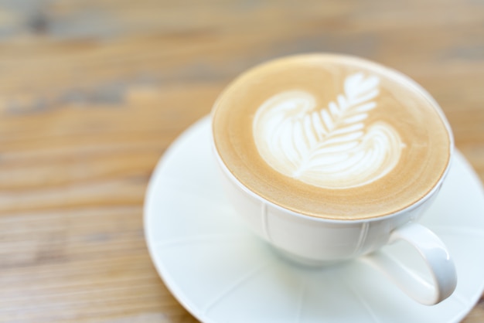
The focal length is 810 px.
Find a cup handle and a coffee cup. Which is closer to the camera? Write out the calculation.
Cup handle: at (431, 261), depth ≈ 29.2 cm
Coffee cup: at (337, 162), depth ≈ 32.5 cm
Comparison: 29.2 < 32.5
Closer: cup handle
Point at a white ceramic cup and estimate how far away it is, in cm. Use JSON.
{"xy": [351, 235], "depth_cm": 30.5}
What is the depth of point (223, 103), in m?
0.345
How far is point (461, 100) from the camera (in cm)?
43.1
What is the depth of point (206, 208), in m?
0.365
